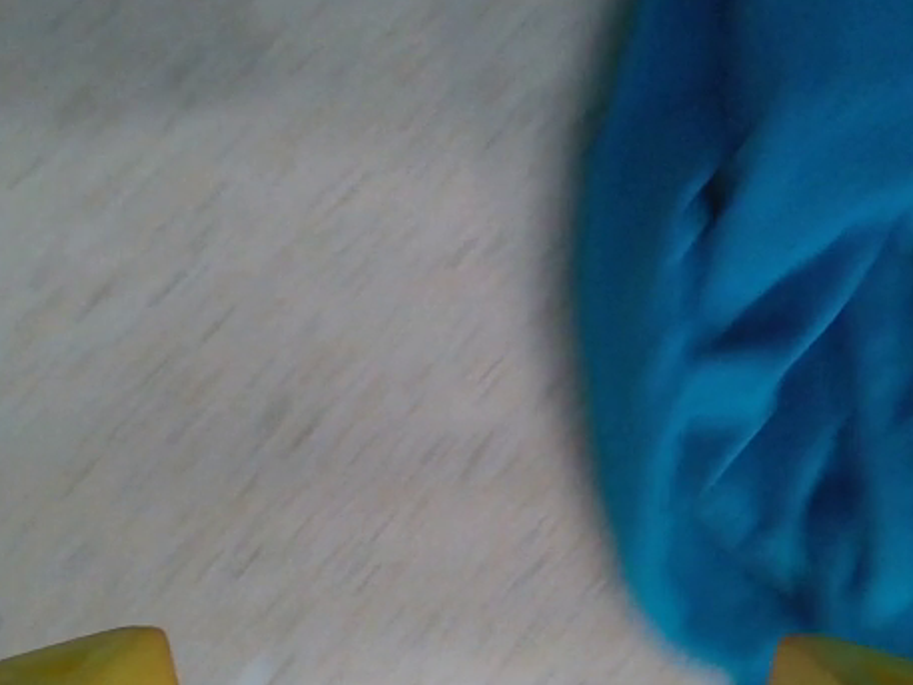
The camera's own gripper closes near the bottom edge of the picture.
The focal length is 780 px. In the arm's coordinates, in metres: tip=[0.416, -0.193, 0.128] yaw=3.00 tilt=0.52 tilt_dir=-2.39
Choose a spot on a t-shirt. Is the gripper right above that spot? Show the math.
T-shirt: at (838, 290)
Spot straight below the gripper: (322, 490)
Error right in the image ≈ 0.121 m
Error up in the image ≈ 0.052 m
Image right, in the arm's axes = (cos(yaw), sin(yaw)) = (cos(3.00), sin(3.00)) = (-0.990, 0.141)
Image up, in the arm's axes = (-sin(yaw), cos(yaw)) = (-0.141, -0.990)
Move = error right * image right + error up * image up = 0.121 * (-0.990, 0.141) + 0.052 * (-0.141, -0.990) = (-0.127, -0.034) m
New position = tip + move = (0.416, -0.193) + (-0.127, -0.034) = (0.289, -0.227) m
Length of the move = sqrt((-0.127)^2 + (-0.034)^2) = 0.131 m
Lined up (within 0.02 m)? 0.131 >= 0.02, so no
